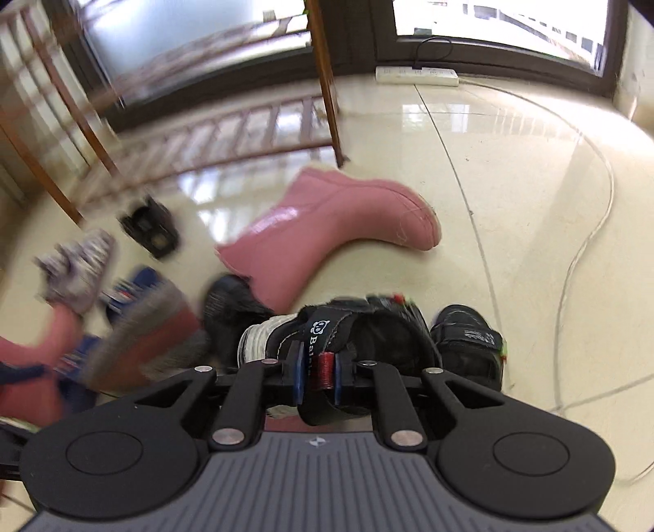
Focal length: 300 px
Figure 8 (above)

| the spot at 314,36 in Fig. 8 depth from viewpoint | 31.0 centimeters. |
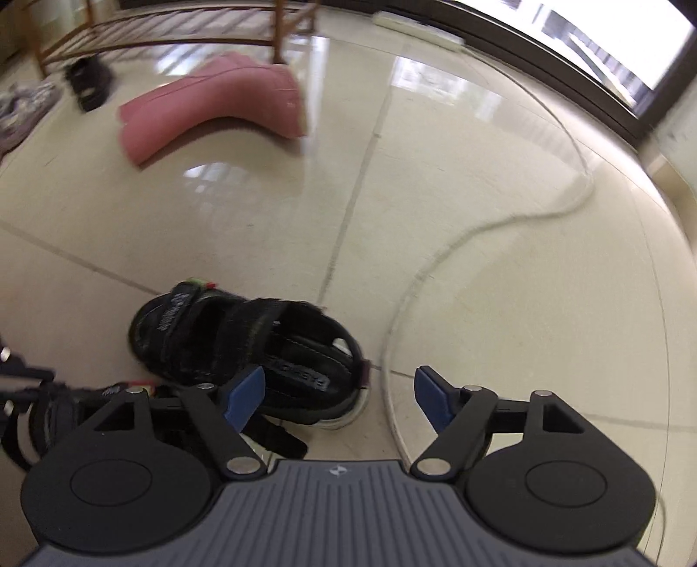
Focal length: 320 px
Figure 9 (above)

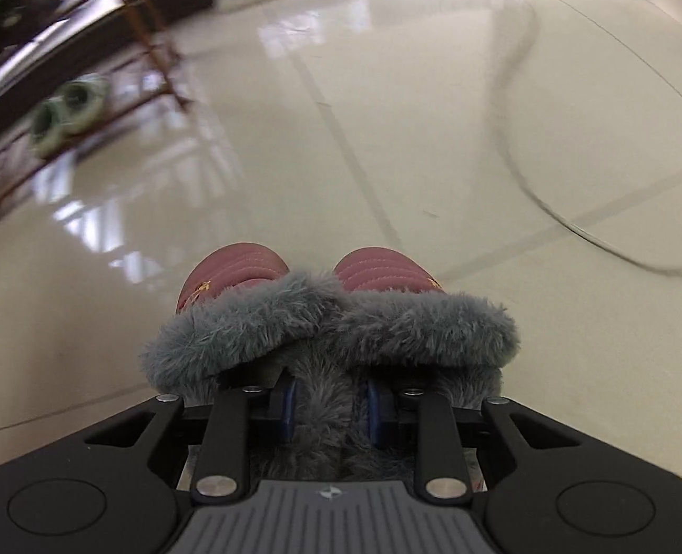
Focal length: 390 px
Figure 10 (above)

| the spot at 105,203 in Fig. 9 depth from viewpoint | 27.4 centimeters. |
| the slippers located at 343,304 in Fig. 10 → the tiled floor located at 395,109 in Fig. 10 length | 40.8 centimeters. |
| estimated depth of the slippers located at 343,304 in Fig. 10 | 11.2 centimeters. |
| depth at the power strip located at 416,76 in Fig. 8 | 63.1 centimeters. |
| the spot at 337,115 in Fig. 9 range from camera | 36.8 centimeters. |
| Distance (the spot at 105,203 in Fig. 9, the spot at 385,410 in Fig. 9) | 34.7 centimeters. |
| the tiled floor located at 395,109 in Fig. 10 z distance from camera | 45.3 centimeters. |
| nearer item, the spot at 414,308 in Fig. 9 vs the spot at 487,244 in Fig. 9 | The spot at 414,308 in Fig. 9. |
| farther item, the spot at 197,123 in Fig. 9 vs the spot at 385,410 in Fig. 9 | The spot at 197,123 in Fig. 9. |
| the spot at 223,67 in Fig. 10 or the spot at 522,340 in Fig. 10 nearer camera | The spot at 522,340 in Fig. 10. |
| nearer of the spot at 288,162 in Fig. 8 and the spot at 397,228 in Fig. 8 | The spot at 397,228 in Fig. 8. |
